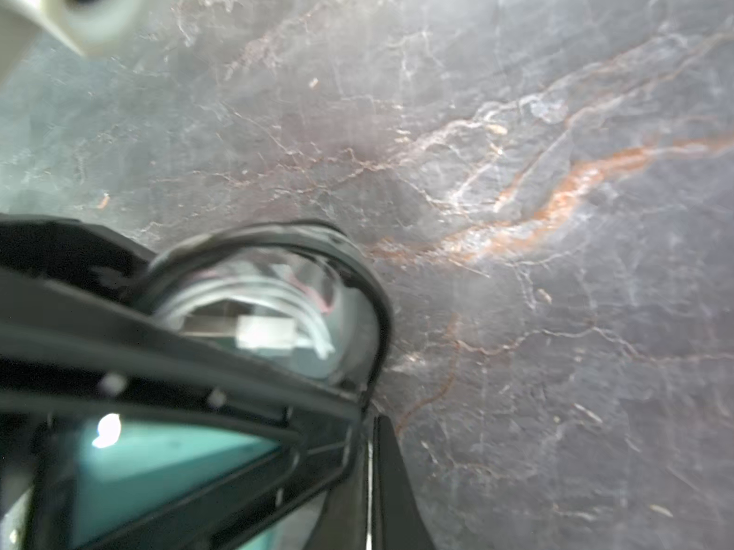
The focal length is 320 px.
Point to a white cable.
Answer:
(266, 334)

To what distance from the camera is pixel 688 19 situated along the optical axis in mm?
88

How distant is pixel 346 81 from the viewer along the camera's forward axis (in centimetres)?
12.0

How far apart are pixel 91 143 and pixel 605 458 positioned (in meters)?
0.249

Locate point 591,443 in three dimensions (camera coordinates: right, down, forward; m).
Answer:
(0.062, 0.043, 0.087)

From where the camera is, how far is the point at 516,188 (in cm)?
9.8

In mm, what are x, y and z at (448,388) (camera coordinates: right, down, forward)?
(26, 33, 100)

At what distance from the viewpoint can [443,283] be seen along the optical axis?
10.3cm

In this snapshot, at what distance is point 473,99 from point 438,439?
0.342 ft

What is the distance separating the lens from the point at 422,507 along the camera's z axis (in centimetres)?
9.9

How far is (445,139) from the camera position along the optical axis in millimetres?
106

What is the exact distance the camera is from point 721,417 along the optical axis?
0.080m

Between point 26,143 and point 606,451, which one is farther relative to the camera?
point 26,143

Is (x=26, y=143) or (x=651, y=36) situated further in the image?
(x=26, y=143)

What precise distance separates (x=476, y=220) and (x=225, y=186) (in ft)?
0.337

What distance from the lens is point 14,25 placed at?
61 millimetres

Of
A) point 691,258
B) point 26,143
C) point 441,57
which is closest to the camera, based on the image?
point 691,258

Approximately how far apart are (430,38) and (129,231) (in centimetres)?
15.2
